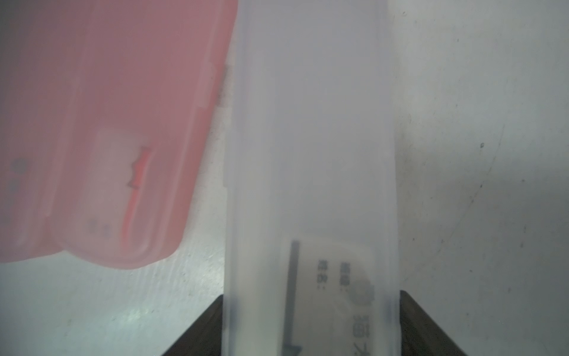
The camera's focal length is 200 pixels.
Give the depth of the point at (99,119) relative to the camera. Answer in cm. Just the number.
12.2

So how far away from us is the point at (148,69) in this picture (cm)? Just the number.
12.2

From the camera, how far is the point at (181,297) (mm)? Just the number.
119

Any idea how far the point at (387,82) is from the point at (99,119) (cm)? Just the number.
17.7

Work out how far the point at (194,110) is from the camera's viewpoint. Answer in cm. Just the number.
11.8

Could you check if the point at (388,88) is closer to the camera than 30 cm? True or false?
true

